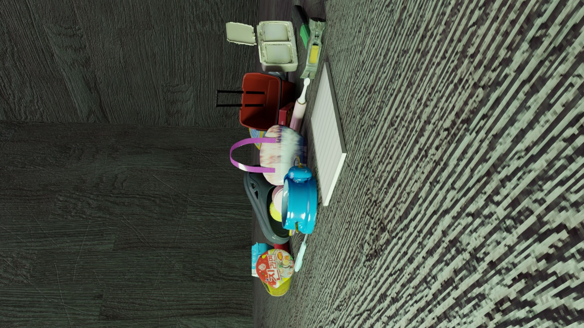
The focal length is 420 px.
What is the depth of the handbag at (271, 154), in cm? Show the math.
Edges: (233, 144), (289, 170)
True size ≈ 13.9 cm
Size in the image = sqrt((289 - 233)^2 + (170 - 144)^2) = 62 px
Distance = focal length * true size / size in the image = 420 * 13.9 / 62 = 94.2 cm
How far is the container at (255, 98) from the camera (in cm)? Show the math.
Edges: (216, 101), (293, 101)
True size ≈ 19.6 cm
Size in the image = 293 - 216 = 77 px
Distance = focal length * true size / size in the image = 420 * 19.6 / 77 = 106.9 cm
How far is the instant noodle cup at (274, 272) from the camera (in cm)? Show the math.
Edges: (274, 248), (274, 296)
True size ≈ 12.8 cm
Size in the image = 296 - 248 = 48 px
Distance = focal length * true size / size in the image = 420 * 12.8 / 48 = 112.0 cm
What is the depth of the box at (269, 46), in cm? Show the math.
Edges: (226, 39), (295, 39)
True size ≈ 17.7 cm
Size in the image = 295 - 226 = 69 px
Distance = focal length * true size / size in the image = 420 * 17.7 / 69 = 107.7 cm
